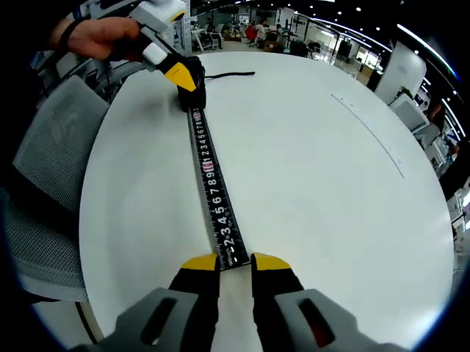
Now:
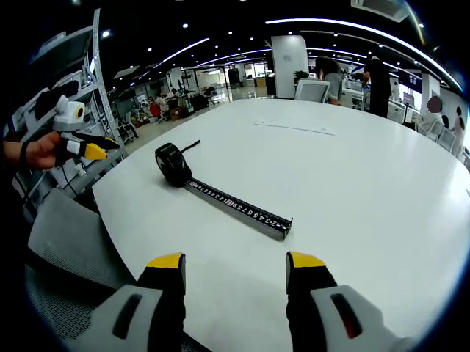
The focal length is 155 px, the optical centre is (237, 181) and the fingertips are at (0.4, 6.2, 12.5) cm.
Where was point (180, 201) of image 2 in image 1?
[171, 130]
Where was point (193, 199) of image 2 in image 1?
[182, 134]
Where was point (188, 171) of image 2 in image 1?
[202, 95]
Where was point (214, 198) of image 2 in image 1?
[195, 147]
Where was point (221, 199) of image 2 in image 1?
[204, 154]
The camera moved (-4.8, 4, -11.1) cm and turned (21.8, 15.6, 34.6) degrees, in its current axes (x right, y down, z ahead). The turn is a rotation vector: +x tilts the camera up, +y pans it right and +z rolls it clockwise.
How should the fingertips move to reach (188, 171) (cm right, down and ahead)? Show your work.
Match in image 1: (202, 95)
Lens distortion: too large to triangulate
Depth by eye ≈ 31.8 cm
Right of the camera ≈ -10.5 cm
Down from the camera ≈ -2.1 cm
Offset = (right, down, depth) - fingertips = (-10.5, -2.1, 31.8) - (0.4, 6.2, 12.5) = (-10.9, -8.3, 19.3) cm
Between the fingers? no
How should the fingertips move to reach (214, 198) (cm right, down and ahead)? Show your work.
Match in image 1: (195, 147)
Lens distortion: small
With the camera's turn undone = (195, 147) rotated by (-21.8, -15.6, -34.6) degrees = (150, 252)
Parallax in x = 150 - 214 = -64 px
Pixels from centre = 150 - 237 = -87 px
Depth = (focal length × move right - pixels from centre × move ahead) / parallax = (155 × (-4.8) - (-87) × (-11.1)) / (-64) = (-744 - 965.7) / (-64) = -1709.7 / (-64) = 26.7 cm
Right of the camera ≈ -4.1 cm
Down from the camera ≈ 3.0 cm
Offset = (right, down, depth) - fingertips = (-4.1, 3.0, 26.7) - (0.4, 6.2, 12.5) = (-4.5, -3.2, 14.2) cm
Between the fingers? no
